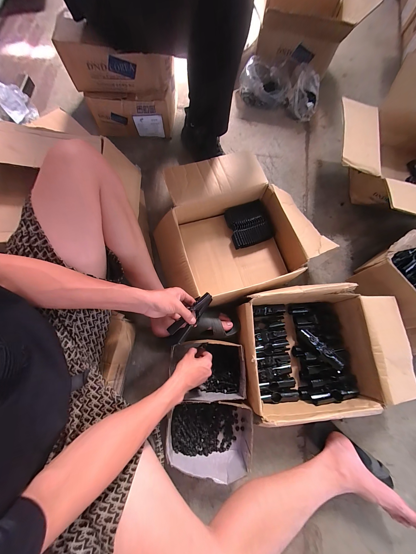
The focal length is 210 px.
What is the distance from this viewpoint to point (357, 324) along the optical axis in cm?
57.6

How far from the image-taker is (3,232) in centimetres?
45.7

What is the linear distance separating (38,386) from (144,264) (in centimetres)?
29.5

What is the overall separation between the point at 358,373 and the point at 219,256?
0.510 m

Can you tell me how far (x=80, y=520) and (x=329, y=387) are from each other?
59.3 centimetres

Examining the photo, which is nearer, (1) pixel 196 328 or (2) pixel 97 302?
(2) pixel 97 302

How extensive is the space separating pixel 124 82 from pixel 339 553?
4.793ft

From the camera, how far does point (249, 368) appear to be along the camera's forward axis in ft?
1.652

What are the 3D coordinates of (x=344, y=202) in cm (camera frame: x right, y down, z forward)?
(50.9, -27.4, 80.0)

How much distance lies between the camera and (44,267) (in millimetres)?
350

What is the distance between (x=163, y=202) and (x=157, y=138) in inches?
10.95

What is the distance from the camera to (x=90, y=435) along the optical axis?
33.3 centimetres

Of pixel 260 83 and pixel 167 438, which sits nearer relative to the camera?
pixel 167 438

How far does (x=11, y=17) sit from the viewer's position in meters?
0.932

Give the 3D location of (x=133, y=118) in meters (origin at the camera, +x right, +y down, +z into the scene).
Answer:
(-0.264, -0.556, 0.751)

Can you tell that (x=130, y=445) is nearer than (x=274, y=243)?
Yes

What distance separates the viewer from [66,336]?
0.388 meters

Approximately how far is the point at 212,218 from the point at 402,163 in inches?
34.02

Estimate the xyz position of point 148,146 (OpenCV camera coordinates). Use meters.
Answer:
(-0.233, -0.503, 0.828)

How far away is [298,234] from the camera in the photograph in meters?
0.616

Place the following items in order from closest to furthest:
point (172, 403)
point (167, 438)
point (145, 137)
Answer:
point (172, 403), point (167, 438), point (145, 137)

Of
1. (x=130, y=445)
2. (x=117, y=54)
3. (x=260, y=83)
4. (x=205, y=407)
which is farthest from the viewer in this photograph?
(x=260, y=83)

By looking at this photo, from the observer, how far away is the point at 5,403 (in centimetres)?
26.4
